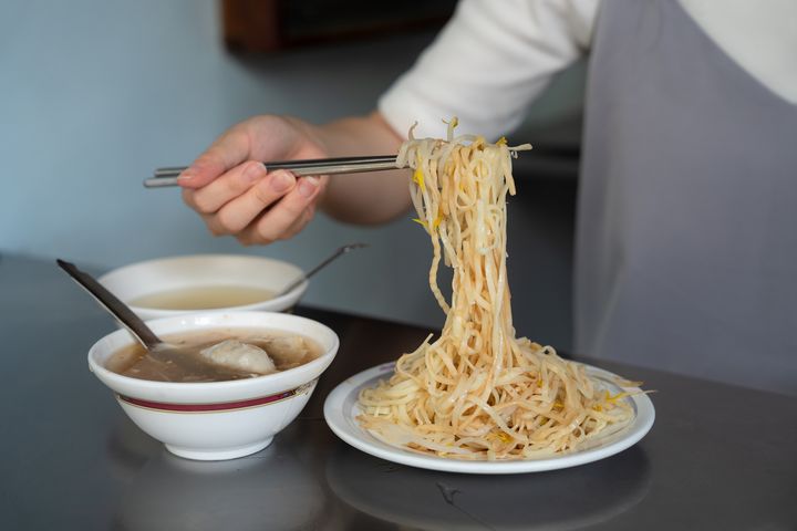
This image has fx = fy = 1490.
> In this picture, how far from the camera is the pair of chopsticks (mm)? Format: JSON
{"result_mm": 1061}
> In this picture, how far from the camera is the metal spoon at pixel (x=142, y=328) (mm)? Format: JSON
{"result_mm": 989}
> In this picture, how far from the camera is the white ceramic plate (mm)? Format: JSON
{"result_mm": 886}
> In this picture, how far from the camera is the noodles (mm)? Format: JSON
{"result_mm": 1016}
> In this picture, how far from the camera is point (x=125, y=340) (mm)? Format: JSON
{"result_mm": 981}
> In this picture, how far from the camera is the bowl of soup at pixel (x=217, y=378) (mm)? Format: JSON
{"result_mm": 924}
